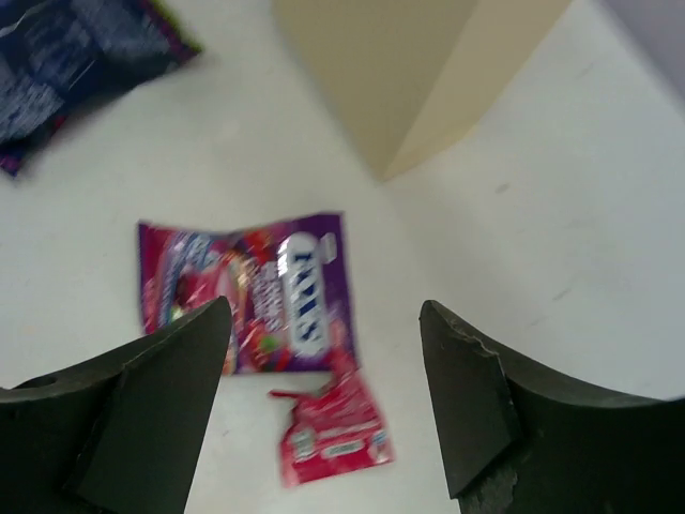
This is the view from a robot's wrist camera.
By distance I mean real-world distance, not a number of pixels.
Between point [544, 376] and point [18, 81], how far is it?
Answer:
Around 41.8 centimeters.
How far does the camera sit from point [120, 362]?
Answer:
The camera is 8.8 centimeters from point [120, 362].
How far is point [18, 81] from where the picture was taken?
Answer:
32.7 centimeters, roughly.
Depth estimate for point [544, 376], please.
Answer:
Around 8.2 centimeters.
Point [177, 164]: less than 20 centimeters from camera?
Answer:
No.
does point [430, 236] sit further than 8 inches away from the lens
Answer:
Yes.
